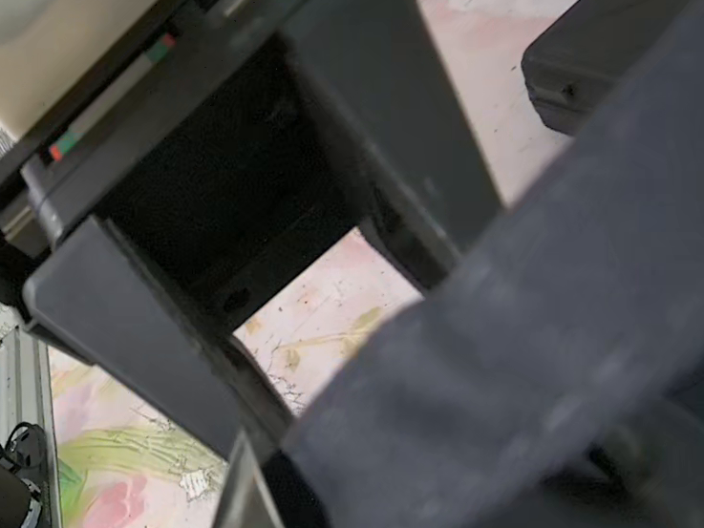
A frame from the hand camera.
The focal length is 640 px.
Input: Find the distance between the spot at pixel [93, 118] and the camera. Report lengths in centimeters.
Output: About 11.2 centimeters
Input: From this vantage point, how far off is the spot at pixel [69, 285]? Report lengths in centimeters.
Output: About 10.1 centimeters
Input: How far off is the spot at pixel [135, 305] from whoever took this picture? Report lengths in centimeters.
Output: About 10.1 centimeters
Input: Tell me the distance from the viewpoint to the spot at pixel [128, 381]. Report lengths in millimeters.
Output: About 100 millimeters
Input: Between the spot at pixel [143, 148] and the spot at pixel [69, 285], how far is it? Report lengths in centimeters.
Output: About 2.6 centimeters
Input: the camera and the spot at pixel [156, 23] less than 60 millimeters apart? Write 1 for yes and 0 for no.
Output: 0
